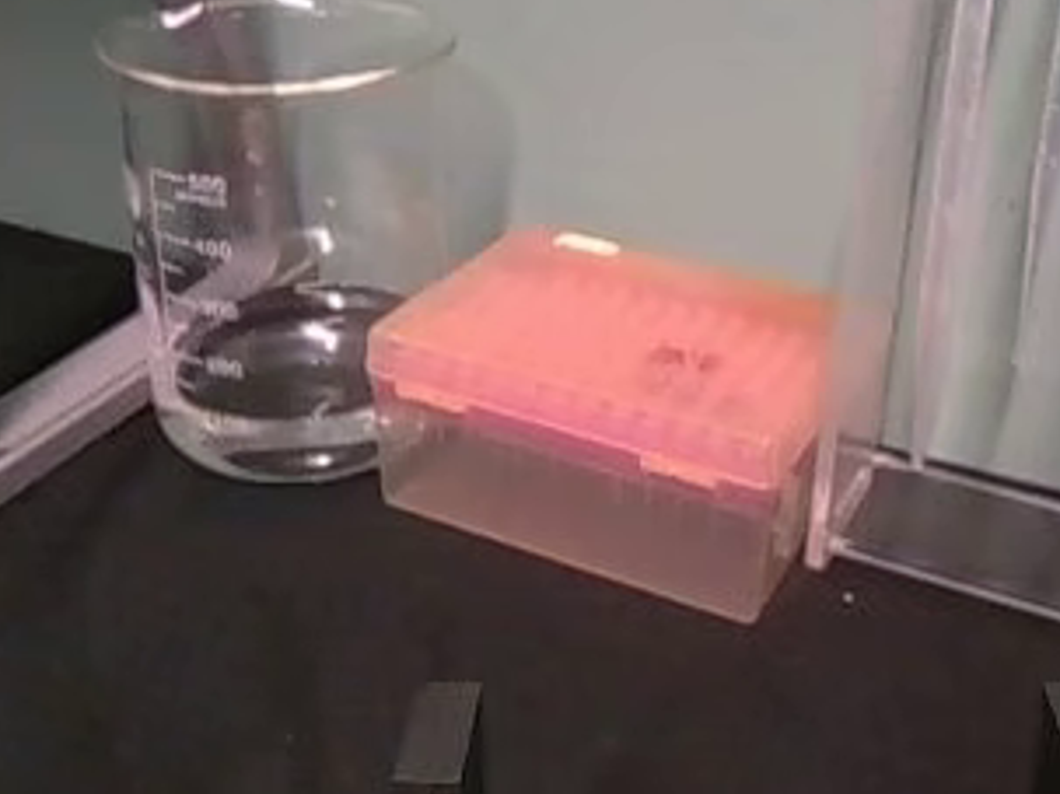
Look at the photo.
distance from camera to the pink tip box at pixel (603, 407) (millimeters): 342
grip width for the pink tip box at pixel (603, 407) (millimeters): 118
